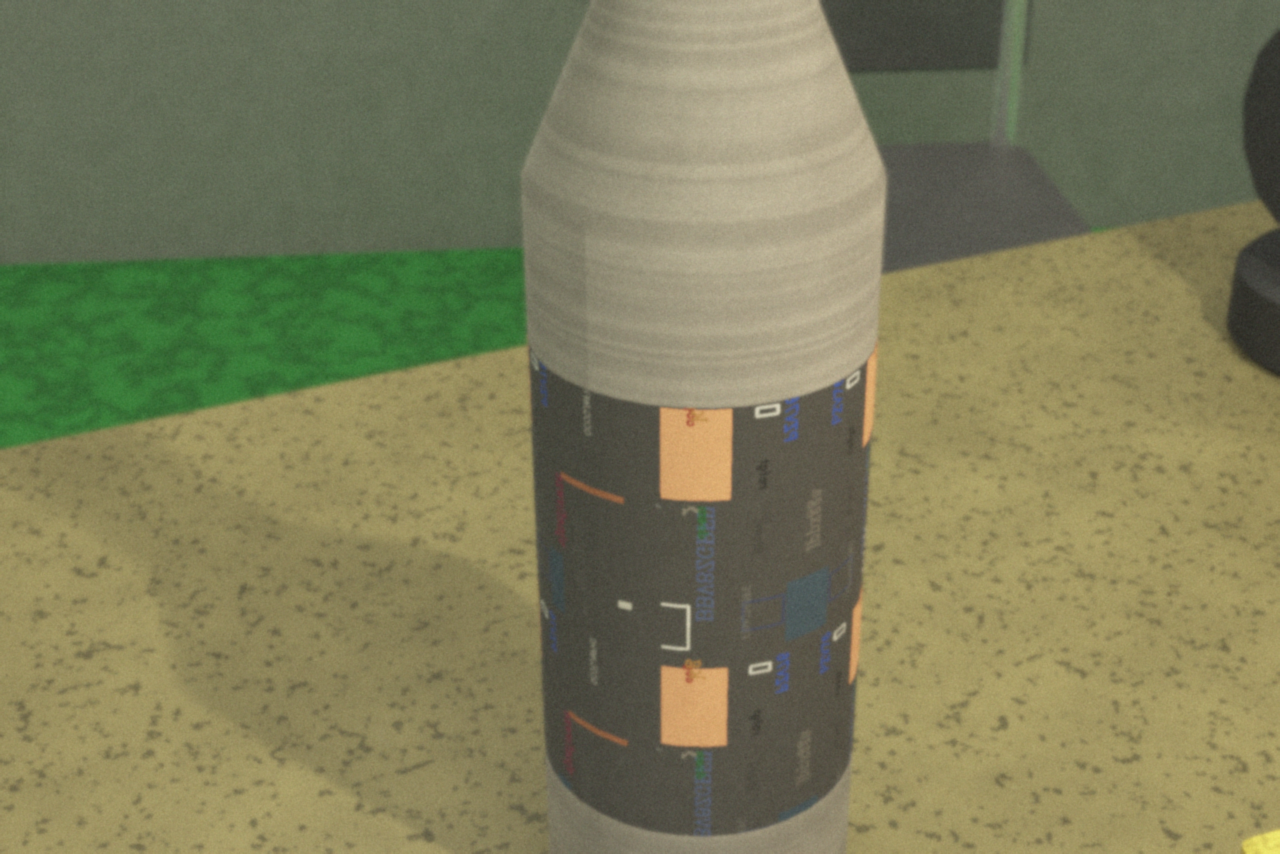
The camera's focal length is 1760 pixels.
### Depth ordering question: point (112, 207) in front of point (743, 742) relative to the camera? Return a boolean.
False

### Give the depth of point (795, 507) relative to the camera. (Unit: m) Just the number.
0.367

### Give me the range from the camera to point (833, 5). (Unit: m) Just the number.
1.988

